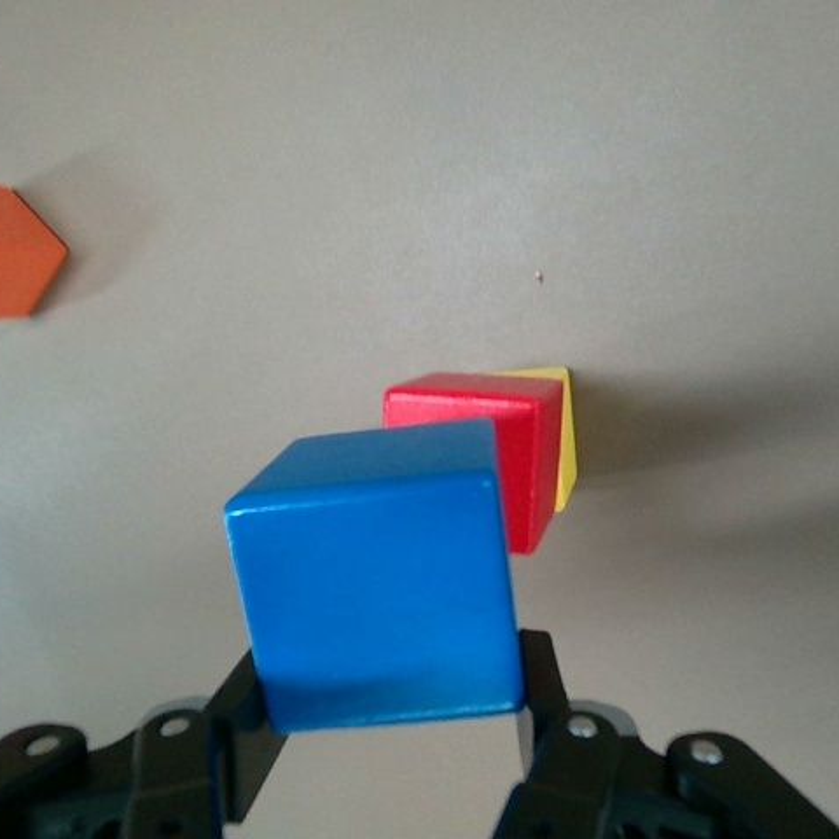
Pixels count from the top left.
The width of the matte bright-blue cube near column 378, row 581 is 51 mm.
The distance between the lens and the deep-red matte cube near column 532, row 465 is 199 mm.
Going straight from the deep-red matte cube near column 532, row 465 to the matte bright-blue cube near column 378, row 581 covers 82 mm.
